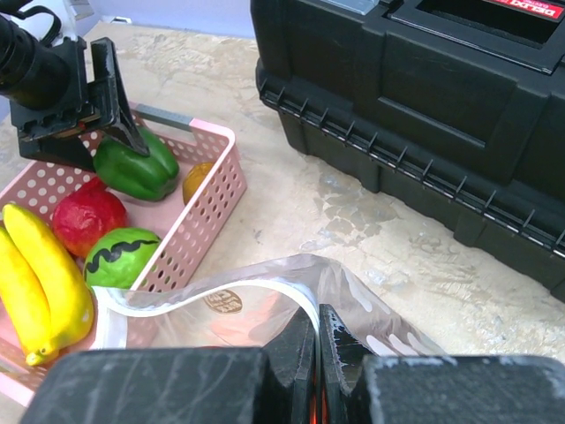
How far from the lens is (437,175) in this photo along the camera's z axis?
12.13 inches

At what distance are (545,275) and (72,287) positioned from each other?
18.24 inches

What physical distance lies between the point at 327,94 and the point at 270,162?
15.8cm

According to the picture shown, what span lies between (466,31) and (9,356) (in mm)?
480

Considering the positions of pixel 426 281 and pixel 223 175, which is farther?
pixel 223 175

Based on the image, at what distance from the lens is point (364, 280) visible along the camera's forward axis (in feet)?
1.28

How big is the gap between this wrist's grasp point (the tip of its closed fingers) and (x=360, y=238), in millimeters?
281

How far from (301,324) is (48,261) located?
0.39m

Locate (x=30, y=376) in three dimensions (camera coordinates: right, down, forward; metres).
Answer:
(-0.213, 0.140, 0.345)

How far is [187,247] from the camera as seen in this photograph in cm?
39.7

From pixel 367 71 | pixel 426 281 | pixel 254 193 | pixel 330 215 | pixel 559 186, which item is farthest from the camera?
pixel 254 193

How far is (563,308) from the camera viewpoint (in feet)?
1.10

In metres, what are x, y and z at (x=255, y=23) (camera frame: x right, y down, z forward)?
(-0.024, -0.173, 0.356)

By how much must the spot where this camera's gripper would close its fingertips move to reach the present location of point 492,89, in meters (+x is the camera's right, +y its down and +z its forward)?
(0.124, -0.118, 0.092)

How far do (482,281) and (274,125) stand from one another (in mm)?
325

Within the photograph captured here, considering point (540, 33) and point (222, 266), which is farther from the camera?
point (222, 266)

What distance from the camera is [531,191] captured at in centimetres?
26.4

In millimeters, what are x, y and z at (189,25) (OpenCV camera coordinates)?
(-162, -328, 695)

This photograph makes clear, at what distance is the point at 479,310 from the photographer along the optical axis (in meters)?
0.35

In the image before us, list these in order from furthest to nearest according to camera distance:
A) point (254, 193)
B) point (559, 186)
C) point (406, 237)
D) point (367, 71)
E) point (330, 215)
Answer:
point (254, 193) → point (330, 215) → point (406, 237) → point (367, 71) → point (559, 186)

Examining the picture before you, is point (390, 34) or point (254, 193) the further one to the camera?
point (254, 193)

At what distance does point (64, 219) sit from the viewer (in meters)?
0.42

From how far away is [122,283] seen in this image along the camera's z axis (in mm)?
360

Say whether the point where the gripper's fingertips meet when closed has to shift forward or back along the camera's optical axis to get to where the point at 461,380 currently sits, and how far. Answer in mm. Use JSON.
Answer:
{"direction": "back", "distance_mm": 114}

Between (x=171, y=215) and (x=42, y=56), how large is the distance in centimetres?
20.2

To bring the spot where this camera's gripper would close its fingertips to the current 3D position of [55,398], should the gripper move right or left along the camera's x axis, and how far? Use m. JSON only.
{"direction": "left", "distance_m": 0.032}

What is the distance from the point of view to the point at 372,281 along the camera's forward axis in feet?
1.28
